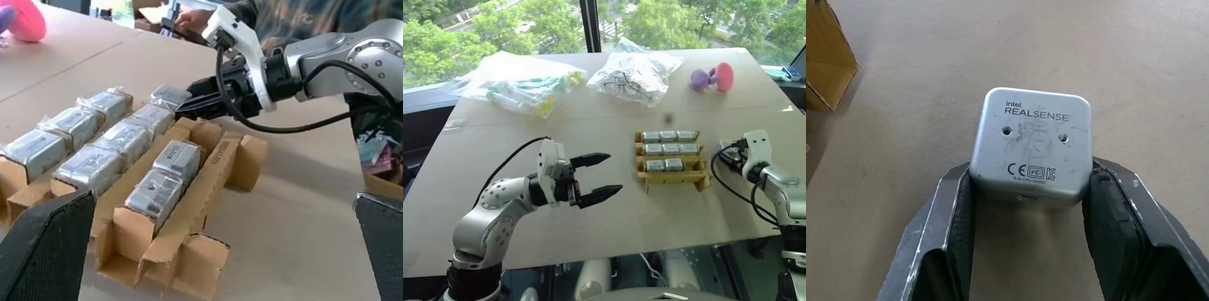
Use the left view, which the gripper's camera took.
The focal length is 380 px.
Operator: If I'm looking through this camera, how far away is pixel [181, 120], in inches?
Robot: Roughly 14.0 in from the viewpoint.
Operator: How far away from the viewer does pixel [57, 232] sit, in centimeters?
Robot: Close to 7.5 cm.
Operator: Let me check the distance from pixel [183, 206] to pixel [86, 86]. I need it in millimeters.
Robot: Roughly 285 mm in a straight line.
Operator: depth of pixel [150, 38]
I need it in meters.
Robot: Around 0.737 m.
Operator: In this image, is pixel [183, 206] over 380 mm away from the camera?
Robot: No.
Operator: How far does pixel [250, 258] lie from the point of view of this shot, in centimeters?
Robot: I'd say 28.2 cm.
